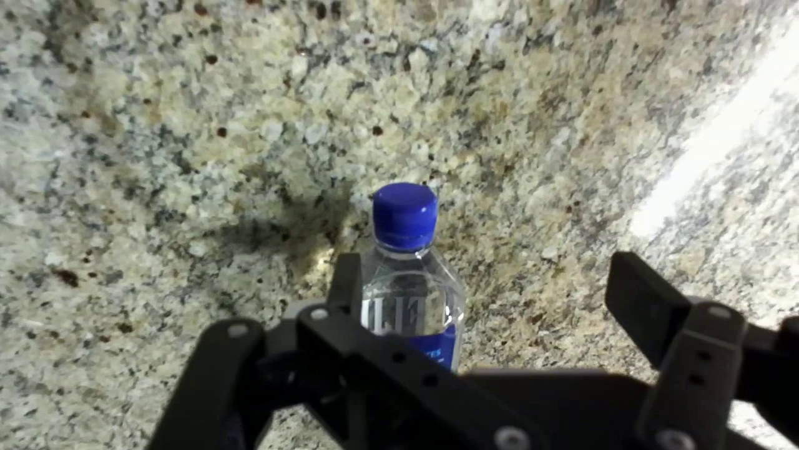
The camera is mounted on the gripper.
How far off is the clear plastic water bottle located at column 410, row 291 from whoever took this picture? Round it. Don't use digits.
eight inches
